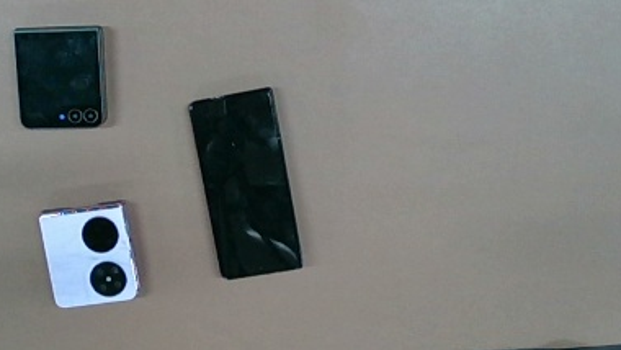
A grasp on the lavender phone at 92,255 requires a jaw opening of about 0.076 m.
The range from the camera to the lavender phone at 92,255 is 0.546 m.
